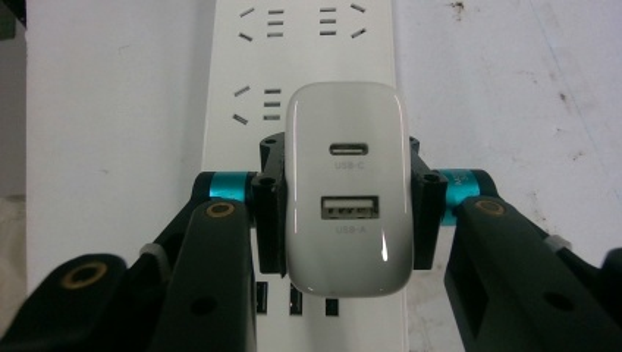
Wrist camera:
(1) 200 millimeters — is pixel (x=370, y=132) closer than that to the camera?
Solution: yep
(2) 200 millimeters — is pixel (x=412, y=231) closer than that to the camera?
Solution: yep
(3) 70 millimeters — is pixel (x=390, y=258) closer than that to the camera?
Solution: nope
